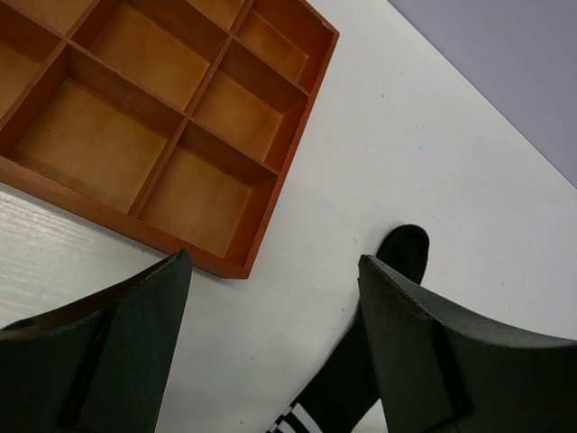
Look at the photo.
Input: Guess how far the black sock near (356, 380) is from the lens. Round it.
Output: 36 cm
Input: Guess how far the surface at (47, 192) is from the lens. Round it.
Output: 21 cm
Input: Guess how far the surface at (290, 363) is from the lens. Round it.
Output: 33 cm
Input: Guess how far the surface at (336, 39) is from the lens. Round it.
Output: 35 cm
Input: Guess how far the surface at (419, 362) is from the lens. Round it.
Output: 8 cm
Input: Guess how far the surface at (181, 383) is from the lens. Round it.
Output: 27 cm
